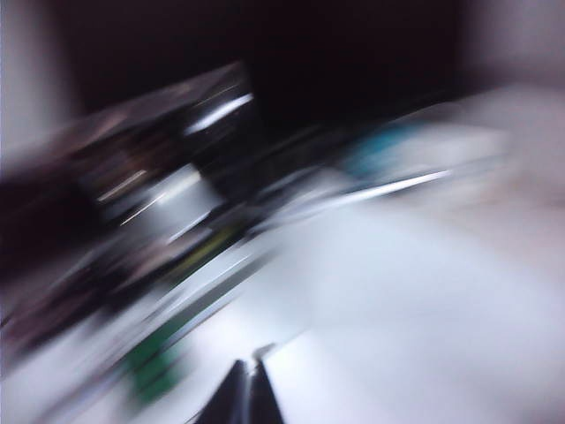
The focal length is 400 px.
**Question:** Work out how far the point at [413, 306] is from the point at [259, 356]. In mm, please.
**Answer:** 154

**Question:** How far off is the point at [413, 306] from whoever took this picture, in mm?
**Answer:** 386

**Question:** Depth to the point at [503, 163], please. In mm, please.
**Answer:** 607

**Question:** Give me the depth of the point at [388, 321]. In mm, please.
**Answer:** 378

